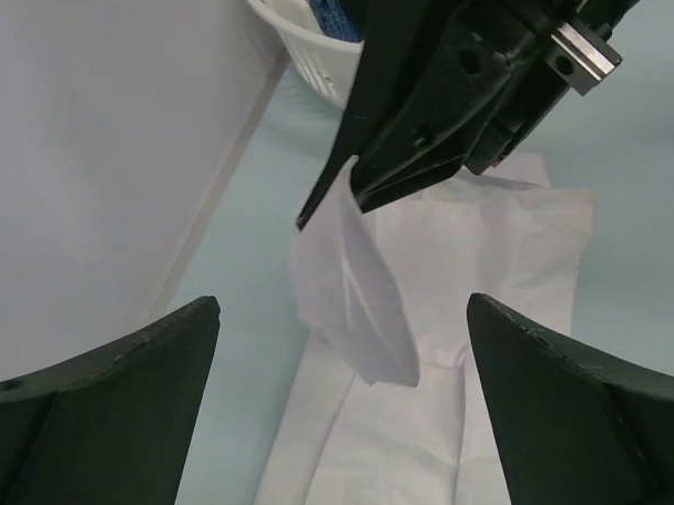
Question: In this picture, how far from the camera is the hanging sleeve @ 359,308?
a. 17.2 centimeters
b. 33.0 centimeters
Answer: a.

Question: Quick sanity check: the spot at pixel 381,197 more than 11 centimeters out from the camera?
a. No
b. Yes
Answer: b.

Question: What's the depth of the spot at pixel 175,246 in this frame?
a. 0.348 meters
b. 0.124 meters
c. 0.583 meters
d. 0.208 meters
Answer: c.

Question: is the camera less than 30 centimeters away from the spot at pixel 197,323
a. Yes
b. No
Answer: a.

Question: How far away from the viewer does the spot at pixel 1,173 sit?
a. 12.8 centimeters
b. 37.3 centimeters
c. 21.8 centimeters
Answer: b.

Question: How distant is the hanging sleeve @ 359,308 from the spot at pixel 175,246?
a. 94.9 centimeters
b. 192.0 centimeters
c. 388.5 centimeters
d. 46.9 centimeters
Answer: d.

